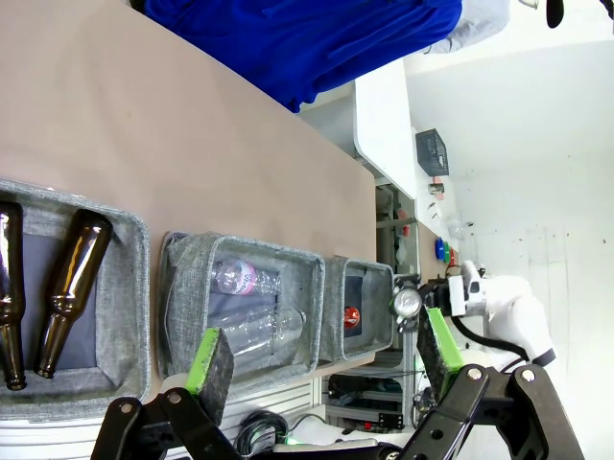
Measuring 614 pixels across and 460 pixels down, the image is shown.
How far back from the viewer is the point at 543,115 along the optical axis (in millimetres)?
2031

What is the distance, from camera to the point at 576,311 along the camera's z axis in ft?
7.959

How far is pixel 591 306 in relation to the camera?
233.8 cm

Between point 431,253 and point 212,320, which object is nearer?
point 212,320

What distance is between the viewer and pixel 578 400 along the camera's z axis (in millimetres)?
2223

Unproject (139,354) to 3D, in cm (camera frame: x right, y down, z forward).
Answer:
(-19.4, 13.7, 35.3)

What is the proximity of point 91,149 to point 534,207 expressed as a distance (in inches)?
134.59

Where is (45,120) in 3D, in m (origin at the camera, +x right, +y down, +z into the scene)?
(-0.325, -0.143, 0.327)

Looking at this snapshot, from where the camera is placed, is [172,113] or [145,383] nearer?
[145,383]

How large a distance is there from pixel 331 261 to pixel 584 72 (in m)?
2.107

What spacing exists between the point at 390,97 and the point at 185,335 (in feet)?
4.539

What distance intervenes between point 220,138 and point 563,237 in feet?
10.573

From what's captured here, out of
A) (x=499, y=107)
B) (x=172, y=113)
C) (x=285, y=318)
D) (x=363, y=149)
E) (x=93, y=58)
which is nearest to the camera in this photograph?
(x=93, y=58)

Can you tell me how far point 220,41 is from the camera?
2.304ft

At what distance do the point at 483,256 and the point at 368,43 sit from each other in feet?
9.489

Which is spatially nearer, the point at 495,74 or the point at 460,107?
the point at 495,74

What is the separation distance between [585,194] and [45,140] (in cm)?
360.8

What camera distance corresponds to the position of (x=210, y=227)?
21.66 inches

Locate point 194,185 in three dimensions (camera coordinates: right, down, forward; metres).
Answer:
(-0.180, -0.079, 0.530)

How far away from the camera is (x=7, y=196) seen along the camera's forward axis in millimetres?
252

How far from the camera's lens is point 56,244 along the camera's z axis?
331 mm

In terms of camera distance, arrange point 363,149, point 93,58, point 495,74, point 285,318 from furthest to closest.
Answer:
point 495,74
point 363,149
point 285,318
point 93,58

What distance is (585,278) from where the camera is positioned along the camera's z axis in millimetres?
2414
